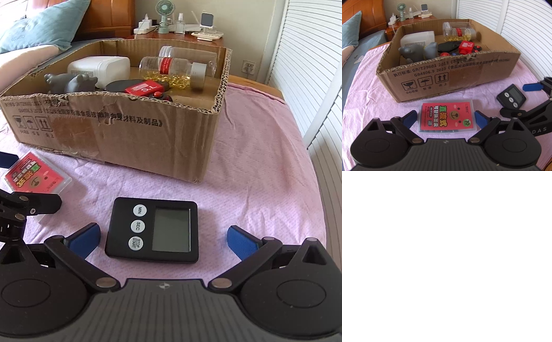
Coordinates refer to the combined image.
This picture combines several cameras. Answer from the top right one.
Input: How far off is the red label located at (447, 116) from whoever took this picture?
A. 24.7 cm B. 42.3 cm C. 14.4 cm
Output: C
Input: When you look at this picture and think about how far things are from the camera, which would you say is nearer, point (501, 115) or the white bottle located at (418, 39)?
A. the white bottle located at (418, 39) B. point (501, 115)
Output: B
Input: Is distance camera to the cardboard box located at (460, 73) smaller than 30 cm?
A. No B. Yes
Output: B
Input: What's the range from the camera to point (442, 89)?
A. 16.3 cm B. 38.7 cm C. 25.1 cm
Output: A
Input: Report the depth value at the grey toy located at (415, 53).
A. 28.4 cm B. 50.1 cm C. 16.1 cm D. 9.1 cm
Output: C
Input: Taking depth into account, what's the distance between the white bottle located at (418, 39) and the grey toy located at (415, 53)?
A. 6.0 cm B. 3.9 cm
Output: A
